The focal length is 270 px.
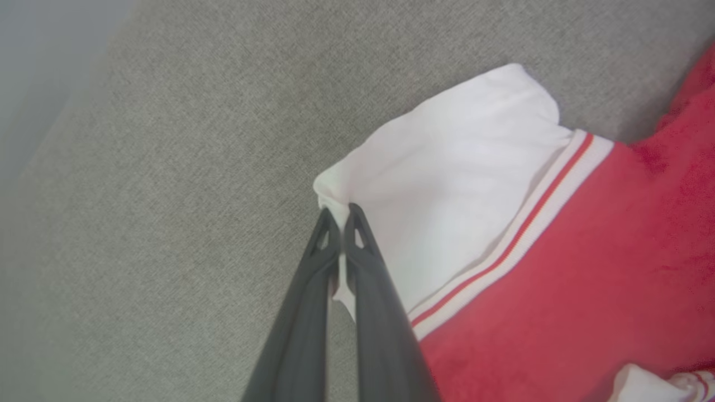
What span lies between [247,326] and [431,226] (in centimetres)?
12.7

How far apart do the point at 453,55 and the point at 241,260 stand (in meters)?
0.16

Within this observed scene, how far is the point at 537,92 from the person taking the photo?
132mm

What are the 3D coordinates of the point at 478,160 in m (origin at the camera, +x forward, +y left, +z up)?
(0.138, -0.062, 0.016)

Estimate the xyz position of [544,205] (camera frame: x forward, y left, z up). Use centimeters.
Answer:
(13.9, -9.7, -0.6)

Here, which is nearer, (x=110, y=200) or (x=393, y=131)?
(x=393, y=131)

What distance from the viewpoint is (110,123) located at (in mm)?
163

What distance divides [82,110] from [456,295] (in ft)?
0.83

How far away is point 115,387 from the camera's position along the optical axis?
188mm

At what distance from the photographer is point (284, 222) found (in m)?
0.15

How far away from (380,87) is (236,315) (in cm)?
15.8

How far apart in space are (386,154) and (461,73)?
5.5 centimetres

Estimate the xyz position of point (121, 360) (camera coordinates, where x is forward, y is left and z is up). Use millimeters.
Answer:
(183, 165, -118)

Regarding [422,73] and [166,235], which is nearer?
[422,73]

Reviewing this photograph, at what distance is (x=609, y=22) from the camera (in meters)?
0.13

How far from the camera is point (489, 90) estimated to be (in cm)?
13.4

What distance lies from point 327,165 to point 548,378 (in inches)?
7.00

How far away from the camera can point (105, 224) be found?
6.67 inches

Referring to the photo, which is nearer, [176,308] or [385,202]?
[385,202]

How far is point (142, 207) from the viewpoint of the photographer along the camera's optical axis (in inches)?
6.48

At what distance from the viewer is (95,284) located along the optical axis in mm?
176
